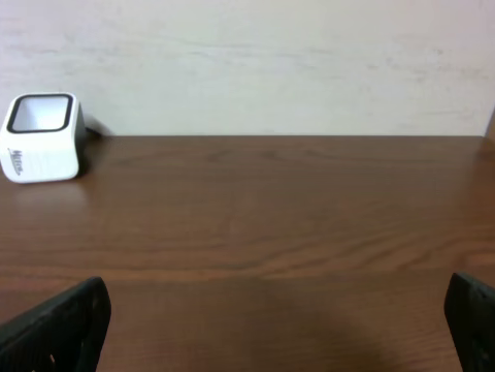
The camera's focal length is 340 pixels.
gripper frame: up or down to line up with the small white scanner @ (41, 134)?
down
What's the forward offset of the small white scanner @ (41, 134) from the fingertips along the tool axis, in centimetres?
33.4
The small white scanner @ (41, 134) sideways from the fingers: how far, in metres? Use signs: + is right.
-0.293
